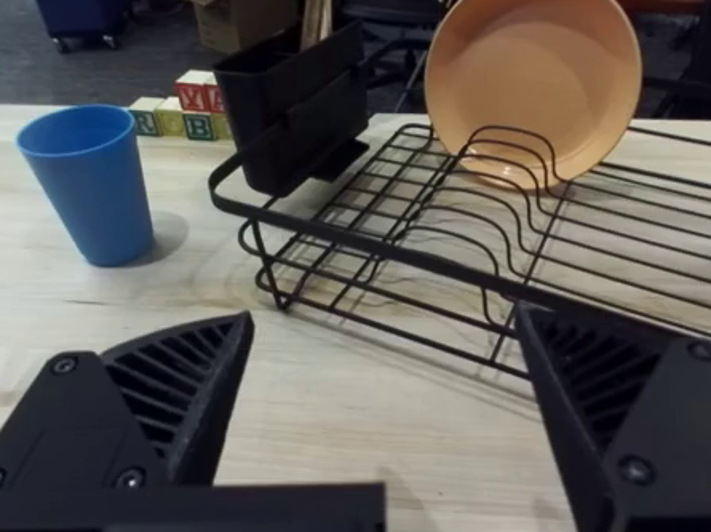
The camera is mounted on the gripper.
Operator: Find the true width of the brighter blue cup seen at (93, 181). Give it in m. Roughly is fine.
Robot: 0.07 metres
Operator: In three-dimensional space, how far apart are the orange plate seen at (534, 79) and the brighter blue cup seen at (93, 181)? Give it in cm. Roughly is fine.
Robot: 36 centimetres
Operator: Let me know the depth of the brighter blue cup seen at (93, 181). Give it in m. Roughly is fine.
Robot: 0.39 metres
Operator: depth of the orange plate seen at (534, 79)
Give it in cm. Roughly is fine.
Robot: 50 centimetres
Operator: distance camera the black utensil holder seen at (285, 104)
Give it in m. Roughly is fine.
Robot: 0.42 metres
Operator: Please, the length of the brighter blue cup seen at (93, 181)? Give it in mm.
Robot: 121 millimetres
